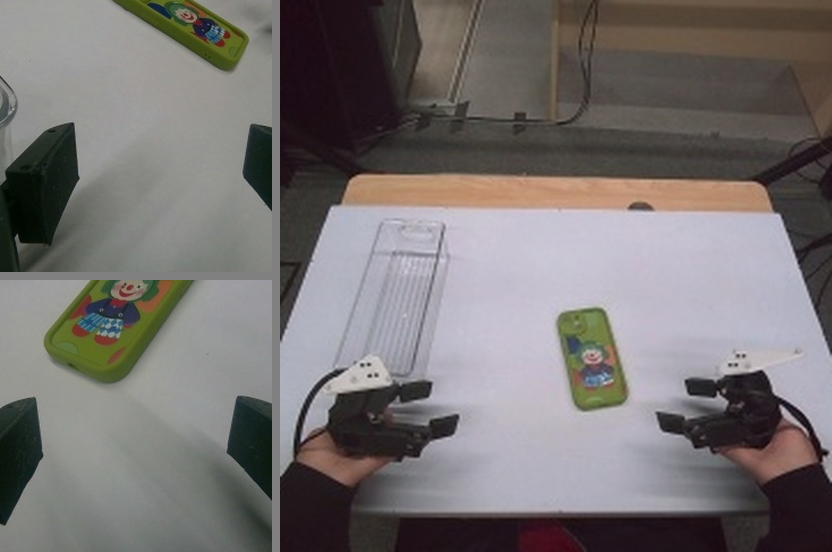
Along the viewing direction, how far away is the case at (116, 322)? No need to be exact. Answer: 17 cm
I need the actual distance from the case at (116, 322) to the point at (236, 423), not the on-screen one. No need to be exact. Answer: 11 cm
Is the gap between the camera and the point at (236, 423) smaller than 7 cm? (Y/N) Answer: N
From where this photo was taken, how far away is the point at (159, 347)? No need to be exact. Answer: 16 cm
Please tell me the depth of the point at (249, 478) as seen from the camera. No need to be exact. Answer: 12 cm
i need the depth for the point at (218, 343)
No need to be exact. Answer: 15 cm
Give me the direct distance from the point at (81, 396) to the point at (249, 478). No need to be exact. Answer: 11 cm
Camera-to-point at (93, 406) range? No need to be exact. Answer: 16 cm
